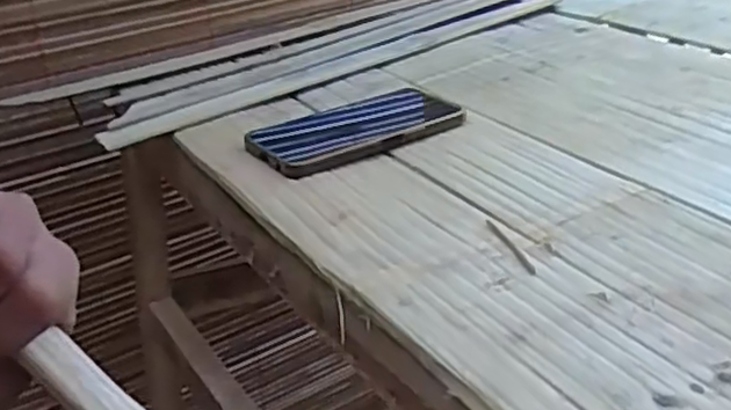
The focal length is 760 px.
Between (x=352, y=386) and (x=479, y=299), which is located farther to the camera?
(x=352, y=386)

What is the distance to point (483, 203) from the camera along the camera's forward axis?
50.0 centimetres

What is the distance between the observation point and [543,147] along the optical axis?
568mm

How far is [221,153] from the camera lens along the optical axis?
0.575 metres

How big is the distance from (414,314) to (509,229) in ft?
0.349

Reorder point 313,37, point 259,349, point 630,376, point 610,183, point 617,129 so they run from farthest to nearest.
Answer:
point 259,349
point 313,37
point 617,129
point 610,183
point 630,376

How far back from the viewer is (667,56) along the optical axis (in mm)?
717

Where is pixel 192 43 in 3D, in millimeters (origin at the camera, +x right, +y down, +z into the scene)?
(-192, -179, 821)

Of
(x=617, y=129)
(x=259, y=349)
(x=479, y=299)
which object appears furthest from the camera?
(x=259, y=349)

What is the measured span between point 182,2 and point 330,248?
46.3 cm

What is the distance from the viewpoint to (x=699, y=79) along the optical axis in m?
0.655

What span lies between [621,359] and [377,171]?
0.238 metres

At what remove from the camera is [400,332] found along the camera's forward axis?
384mm

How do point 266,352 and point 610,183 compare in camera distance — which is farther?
point 266,352

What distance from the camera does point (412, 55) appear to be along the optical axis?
745 millimetres

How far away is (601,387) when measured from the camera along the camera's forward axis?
13.40 inches

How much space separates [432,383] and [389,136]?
9.76 inches

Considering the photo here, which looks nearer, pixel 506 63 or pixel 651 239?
pixel 651 239

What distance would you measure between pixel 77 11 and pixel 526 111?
46.6cm

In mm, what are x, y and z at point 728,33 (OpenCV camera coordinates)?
(369, -176, 761)

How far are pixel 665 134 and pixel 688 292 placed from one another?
7.86 inches

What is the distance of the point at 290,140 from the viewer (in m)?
0.567

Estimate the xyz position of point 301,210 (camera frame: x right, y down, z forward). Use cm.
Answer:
(-4.2, 0.3, 50.0)
